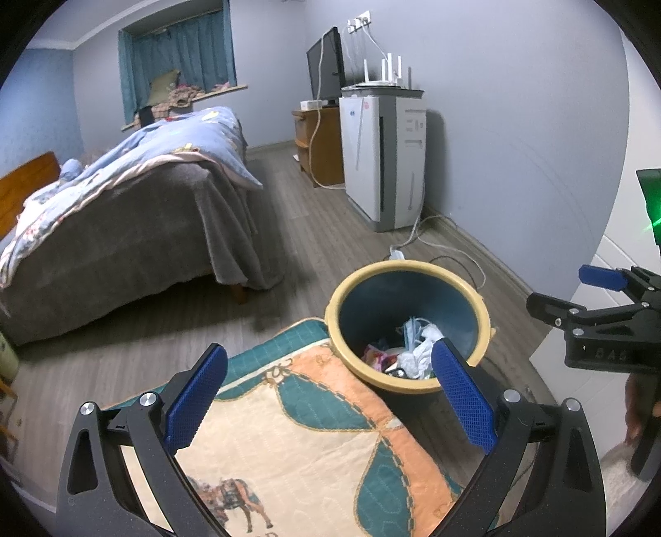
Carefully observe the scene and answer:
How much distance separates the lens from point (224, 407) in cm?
29.6

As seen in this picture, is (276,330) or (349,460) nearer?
(349,460)

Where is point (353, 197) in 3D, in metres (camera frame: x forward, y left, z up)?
(1.220, -0.109, 0.375)

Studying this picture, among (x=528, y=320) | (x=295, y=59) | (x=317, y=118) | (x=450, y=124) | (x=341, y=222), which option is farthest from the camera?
(x=295, y=59)

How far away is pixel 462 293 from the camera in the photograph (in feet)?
1.32

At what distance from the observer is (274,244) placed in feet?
3.45

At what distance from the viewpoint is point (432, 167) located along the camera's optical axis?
958 mm

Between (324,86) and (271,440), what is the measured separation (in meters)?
1.55

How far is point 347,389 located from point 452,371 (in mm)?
252

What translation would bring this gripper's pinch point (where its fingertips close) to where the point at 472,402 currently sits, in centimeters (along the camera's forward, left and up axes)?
(-6.3, -4.8, -0.9)

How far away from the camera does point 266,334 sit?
2.255ft

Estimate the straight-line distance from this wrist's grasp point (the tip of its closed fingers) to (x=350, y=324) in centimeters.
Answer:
32.6

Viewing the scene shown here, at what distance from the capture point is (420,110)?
2.525 feet

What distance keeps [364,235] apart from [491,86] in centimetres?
77.0

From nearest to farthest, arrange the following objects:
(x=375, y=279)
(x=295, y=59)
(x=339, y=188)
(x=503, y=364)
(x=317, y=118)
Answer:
(x=375, y=279) < (x=503, y=364) < (x=317, y=118) < (x=339, y=188) < (x=295, y=59)

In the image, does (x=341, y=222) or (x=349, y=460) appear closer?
(x=349, y=460)

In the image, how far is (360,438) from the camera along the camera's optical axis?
9.96 inches

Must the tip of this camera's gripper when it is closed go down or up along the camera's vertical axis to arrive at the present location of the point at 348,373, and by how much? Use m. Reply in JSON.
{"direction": "down", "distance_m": 0.101}

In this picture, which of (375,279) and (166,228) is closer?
(375,279)

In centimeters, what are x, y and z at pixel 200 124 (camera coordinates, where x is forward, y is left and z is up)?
(70.3, 46.2, 52.7)

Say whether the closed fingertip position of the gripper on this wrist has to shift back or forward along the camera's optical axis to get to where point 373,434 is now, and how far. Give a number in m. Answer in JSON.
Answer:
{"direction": "forward", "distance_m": 0.124}

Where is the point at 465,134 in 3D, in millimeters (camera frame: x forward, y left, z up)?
(703, -471, 487)

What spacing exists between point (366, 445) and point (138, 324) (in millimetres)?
883

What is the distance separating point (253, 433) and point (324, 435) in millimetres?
94

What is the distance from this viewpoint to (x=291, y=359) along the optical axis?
34.7 cm

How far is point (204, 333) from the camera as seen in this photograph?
69.7cm

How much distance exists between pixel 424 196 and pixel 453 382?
3.718 feet
